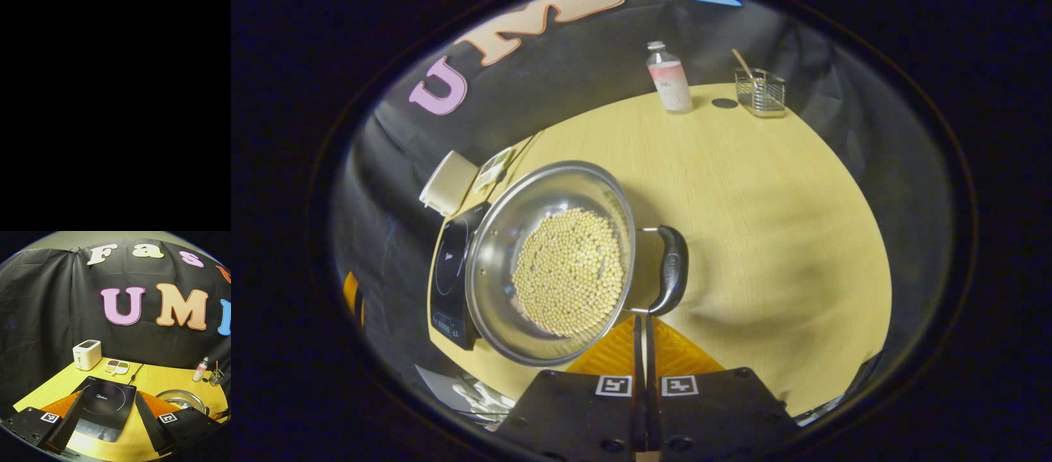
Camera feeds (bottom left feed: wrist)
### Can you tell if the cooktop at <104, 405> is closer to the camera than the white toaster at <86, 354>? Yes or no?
yes

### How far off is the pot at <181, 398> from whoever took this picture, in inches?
approximately 13 inches

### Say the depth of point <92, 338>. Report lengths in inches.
approximately 31 inches

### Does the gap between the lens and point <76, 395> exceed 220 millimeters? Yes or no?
no

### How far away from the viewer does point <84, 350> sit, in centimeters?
approximately 57 centimeters

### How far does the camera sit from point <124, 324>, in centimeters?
approximately 65 centimeters

